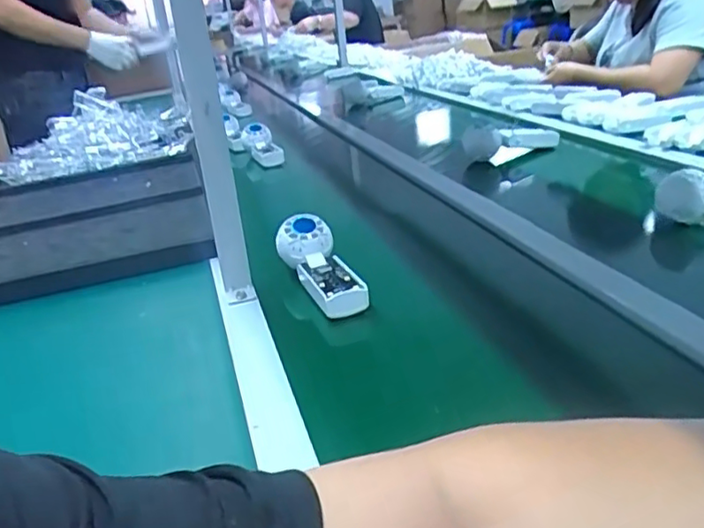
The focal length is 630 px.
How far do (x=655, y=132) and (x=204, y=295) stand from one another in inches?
30.49

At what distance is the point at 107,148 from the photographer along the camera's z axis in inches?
53.84

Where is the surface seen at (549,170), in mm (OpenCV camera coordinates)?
(491, -232, 1607)

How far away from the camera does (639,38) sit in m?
1.534

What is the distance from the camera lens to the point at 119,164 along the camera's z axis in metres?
1.342

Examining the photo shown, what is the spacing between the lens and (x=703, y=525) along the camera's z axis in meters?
0.250

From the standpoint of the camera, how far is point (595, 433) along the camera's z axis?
0.281 meters

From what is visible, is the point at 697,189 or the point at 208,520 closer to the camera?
the point at 208,520

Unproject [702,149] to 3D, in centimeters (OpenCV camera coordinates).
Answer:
(52.9, -17.3, 98.8)

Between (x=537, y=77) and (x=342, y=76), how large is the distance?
94.6cm

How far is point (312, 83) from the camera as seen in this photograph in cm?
257.4

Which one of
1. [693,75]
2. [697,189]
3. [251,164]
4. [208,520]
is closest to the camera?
[208,520]

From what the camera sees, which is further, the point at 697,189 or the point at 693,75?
the point at 693,75

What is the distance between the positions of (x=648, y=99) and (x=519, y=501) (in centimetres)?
124.8

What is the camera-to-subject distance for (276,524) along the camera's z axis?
0.209 m

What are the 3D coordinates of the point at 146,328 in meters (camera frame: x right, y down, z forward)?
(-0.211, 0.067, 0.642)

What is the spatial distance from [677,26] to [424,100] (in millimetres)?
626

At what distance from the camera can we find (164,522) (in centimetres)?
19.7

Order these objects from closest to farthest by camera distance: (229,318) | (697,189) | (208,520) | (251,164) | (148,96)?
(208,520)
(229,318)
(697,189)
(251,164)
(148,96)

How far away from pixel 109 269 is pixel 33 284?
0.092 m

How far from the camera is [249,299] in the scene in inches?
26.00

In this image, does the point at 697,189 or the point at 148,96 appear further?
the point at 148,96

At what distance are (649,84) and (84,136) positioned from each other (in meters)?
1.237
